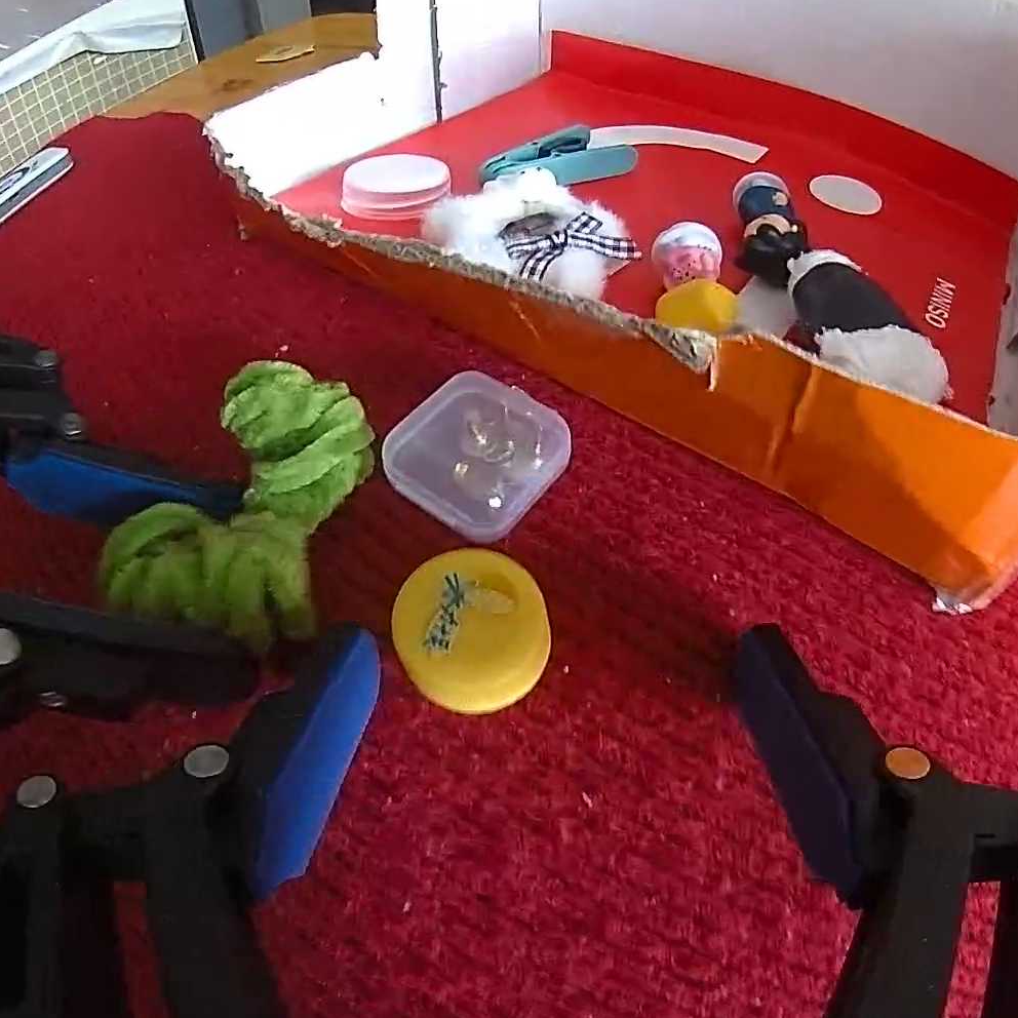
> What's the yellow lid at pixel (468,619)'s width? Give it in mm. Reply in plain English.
Side to side, the width of the yellow lid at pixel (468,619) is about 24 mm.
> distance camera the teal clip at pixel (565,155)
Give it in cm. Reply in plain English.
The camera is separated from the teal clip at pixel (565,155) by 18.0 cm.
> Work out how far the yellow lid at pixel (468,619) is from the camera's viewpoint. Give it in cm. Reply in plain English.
Measured from the camera, the yellow lid at pixel (468,619) is 9.5 cm away.
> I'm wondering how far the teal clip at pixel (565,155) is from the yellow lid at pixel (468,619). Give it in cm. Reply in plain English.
The distance separating the yellow lid at pixel (468,619) and the teal clip at pixel (565,155) is roughly 15.0 cm.
